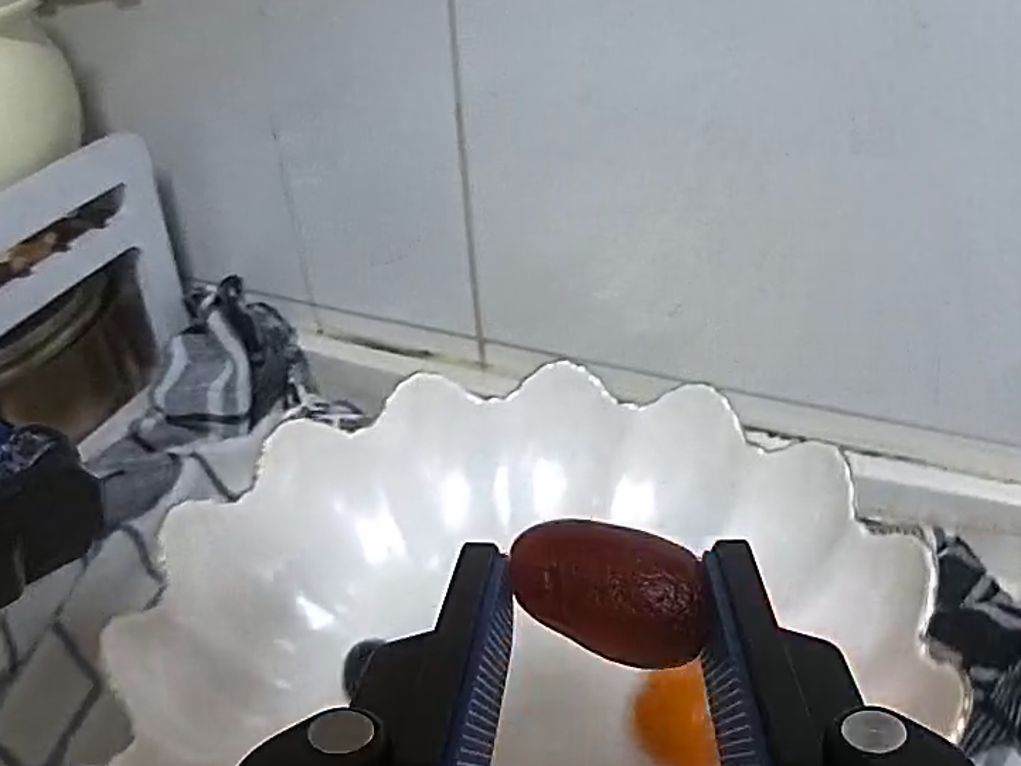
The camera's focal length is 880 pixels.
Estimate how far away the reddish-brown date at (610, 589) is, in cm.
12.3
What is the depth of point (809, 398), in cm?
37.5
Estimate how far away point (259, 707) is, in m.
0.284
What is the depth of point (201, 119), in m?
0.426
